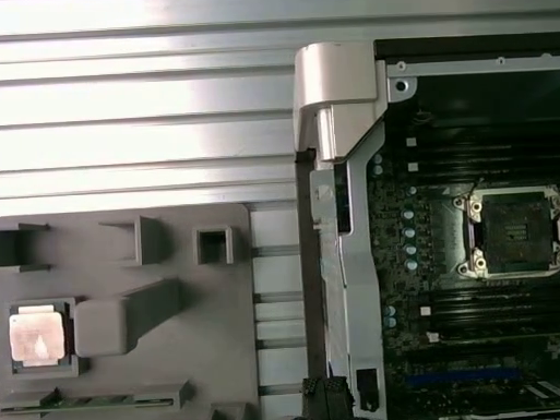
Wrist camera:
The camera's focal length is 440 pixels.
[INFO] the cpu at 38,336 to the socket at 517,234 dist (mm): 401
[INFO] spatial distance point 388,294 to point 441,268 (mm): 48
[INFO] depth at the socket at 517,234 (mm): 349
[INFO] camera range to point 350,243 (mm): 219
